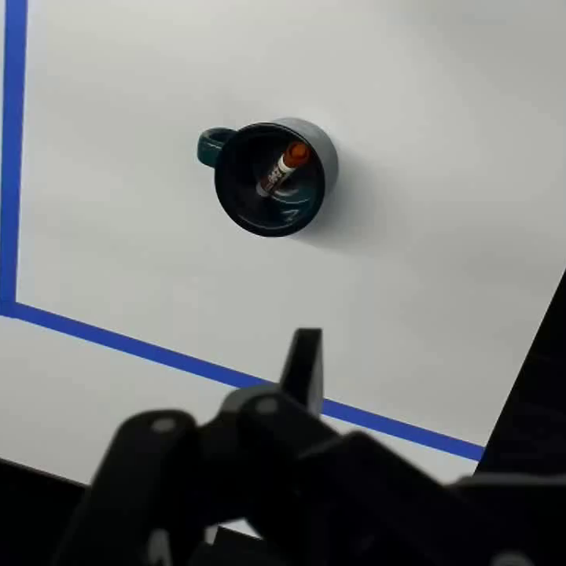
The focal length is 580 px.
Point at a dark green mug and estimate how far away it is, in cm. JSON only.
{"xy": [244, 150], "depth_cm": 55.5}
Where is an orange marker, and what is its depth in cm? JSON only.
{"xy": [293, 158], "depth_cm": 50.3}
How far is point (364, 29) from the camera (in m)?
0.548
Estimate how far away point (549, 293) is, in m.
0.625
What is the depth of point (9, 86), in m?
0.615
